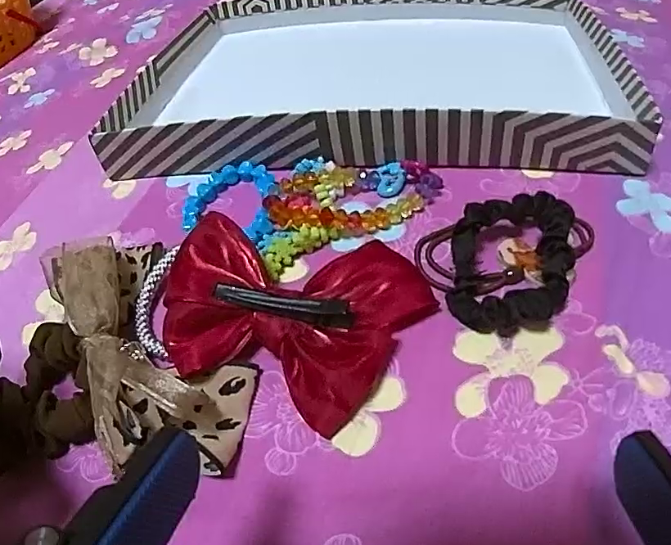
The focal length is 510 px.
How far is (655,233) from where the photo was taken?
0.21 meters

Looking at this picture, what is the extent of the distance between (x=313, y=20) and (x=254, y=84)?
0.11 meters

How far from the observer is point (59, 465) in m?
0.17

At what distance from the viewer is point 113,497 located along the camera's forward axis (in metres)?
0.08

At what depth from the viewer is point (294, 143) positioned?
0.26m

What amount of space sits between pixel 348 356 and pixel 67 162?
0.918ft

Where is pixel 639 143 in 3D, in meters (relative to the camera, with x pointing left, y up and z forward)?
(-0.154, 0.069, 0.217)

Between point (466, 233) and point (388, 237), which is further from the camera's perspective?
point (388, 237)

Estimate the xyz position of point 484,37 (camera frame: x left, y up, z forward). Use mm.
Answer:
(-115, 192, 360)

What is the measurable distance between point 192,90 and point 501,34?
251 millimetres

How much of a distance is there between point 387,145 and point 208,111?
153 millimetres

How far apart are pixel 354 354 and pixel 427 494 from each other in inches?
2.16

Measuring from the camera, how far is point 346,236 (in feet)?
0.76

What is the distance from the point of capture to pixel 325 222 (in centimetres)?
22.5

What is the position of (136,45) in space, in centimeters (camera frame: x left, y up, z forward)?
(22.1, 24.2, 47.1)

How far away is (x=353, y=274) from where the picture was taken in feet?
0.65

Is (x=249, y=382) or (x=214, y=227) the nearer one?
(x=249, y=382)

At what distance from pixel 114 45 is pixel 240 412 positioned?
18.55 inches

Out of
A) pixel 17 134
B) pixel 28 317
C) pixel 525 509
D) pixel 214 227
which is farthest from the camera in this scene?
pixel 17 134

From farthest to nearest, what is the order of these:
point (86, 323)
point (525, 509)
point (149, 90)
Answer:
point (149, 90) → point (86, 323) → point (525, 509)

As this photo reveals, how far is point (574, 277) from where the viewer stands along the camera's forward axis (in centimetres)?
19.5

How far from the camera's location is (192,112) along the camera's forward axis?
0.34 metres

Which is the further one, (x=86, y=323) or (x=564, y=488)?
(x=86, y=323)
